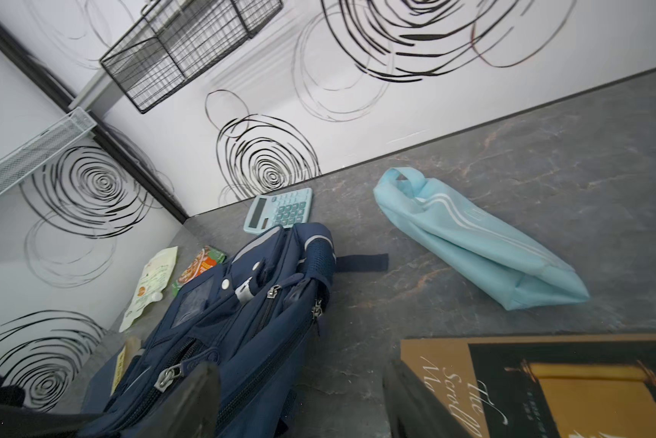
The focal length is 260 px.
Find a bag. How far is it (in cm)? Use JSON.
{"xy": [509, 265], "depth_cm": 23.4}
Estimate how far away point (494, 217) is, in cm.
30.3
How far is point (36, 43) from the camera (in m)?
0.63
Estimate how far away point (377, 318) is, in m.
0.32
